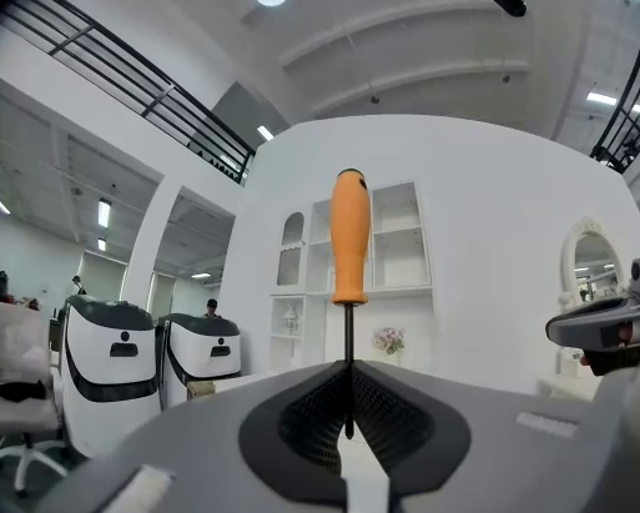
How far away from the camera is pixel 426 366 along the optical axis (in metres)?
0.812

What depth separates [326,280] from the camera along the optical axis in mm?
1291

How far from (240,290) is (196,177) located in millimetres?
1349

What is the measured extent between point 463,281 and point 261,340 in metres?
1.527

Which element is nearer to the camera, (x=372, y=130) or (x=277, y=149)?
(x=372, y=130)

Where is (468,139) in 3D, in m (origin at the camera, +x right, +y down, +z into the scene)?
(1.104, -0.948, 1.076)

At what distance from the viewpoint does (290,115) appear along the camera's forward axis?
3.509 m

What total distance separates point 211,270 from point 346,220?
5.712 m

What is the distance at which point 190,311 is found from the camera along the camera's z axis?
18.844 feet

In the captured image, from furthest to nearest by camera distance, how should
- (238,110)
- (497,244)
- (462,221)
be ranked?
(238,110), (462,221), (497,244)

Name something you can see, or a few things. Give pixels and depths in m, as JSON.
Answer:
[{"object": "screwdriver", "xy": [351, 235], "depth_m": 0.117}]

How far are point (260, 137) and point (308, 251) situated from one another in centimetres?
421.4

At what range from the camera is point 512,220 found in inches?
30.72

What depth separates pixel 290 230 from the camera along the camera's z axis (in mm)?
1310

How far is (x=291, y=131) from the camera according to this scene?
2409mm

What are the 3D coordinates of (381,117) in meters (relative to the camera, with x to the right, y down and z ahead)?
(0.568, -1.408, 1.617)

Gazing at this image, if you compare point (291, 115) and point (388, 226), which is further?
point (291, 115)

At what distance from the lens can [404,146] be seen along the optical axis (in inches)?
53.17
